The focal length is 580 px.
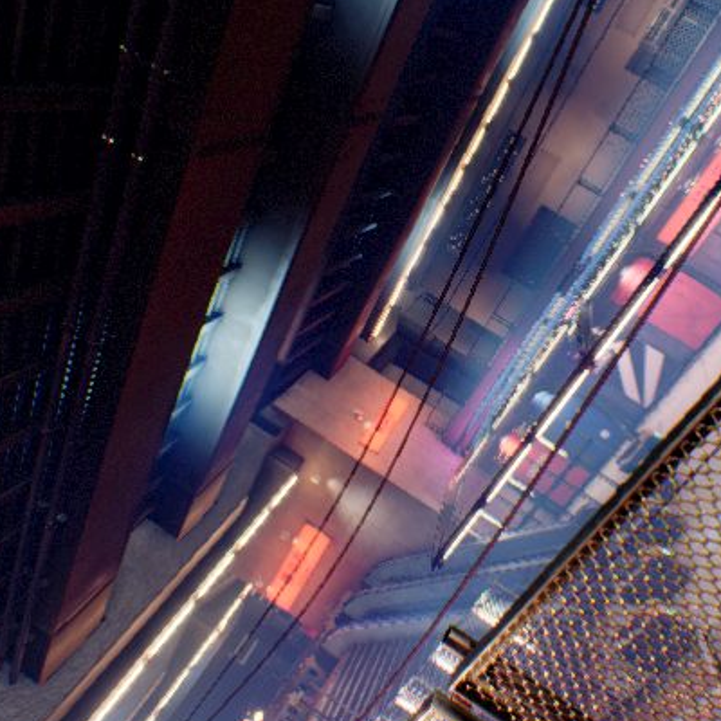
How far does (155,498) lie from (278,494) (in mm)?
6901

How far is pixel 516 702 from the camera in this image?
7.47 ft

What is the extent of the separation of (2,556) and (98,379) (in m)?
6.32

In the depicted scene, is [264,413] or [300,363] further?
[300,363]

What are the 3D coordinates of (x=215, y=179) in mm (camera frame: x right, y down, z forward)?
(-2389, -3084, 9768)

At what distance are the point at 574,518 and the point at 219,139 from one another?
21.1 metres

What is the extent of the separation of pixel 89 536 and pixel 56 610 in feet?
9.42

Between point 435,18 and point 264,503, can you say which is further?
point 264,503

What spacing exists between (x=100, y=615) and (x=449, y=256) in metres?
36.1

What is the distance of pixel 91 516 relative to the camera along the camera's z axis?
14210mm

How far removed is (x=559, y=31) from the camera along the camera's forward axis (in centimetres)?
3670

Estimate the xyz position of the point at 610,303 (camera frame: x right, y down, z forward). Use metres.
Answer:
(10.96, -2.49, 23.91)

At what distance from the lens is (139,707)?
32720mm

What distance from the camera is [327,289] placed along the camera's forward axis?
26989 mm

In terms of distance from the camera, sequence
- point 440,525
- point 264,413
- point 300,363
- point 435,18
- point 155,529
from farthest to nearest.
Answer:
point 300,363
point 264,413
point 155,529
point 435,18
point 440,525

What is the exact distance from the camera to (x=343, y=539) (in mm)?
30939

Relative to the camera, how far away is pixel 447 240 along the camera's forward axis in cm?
4743

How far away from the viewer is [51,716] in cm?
1810

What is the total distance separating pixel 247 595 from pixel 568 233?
151ft

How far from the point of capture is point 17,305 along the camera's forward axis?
32.5 ft

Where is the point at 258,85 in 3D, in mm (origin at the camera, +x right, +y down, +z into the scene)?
(-1617, -4454, 9081)

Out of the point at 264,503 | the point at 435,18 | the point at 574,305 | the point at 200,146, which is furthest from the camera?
the point at 264,503

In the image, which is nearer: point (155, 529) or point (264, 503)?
point (155, 529)
